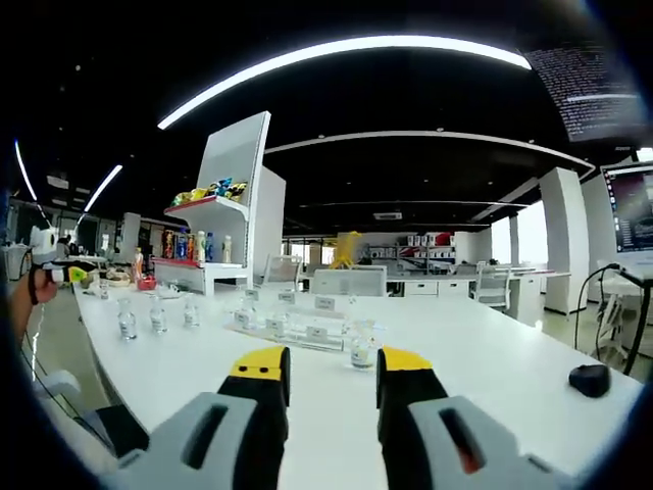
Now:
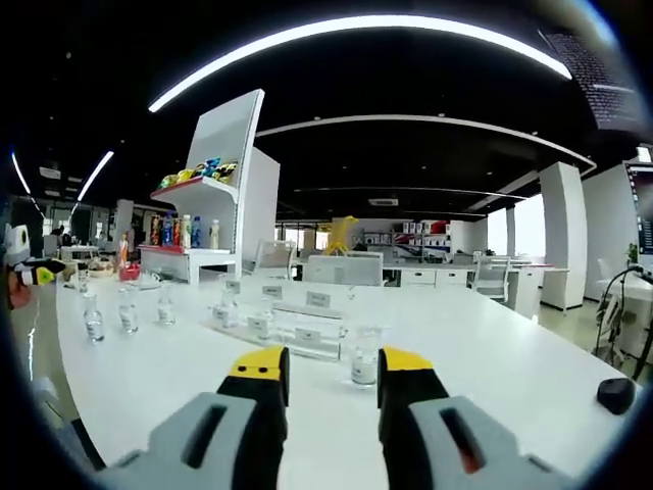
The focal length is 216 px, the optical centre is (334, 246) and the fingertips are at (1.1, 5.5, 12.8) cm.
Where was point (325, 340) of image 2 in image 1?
[331, 337]
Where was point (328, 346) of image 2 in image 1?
[333, 341]
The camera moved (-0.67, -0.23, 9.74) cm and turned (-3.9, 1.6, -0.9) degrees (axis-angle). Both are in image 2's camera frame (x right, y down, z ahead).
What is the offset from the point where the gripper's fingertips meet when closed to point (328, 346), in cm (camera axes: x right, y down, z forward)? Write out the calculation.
In image 1: (333, 341)
Lens distortion: small
Without the rotation = (333, 341) rotated by (3.9, -1.6, 0.9) degrees = (326, 324)
Parallax in y = 324 - 346 = -22 px
Pixels from centre = 324 - 246 = 78 px
Depth = (focal length * move down - pixels from centre * move ahead) / parallax = (216 * (-0.23) - 78 * 9.74) / (-22) = (-49.68 - 759.72) / (-22) = -809.4 / (-22) = 36.8 cm
Right of the camera ≈ -1.1 cm
Down from the camera ≈ 18.6 cm
From the fingertips = (right, down, depth) - fingertips = (-1.1, 18.6, 36.8) - (1.1, 5.5, 12.8) = (-2.2, 13.1, 24.0) cm
Is that point where the fingertips would close? no
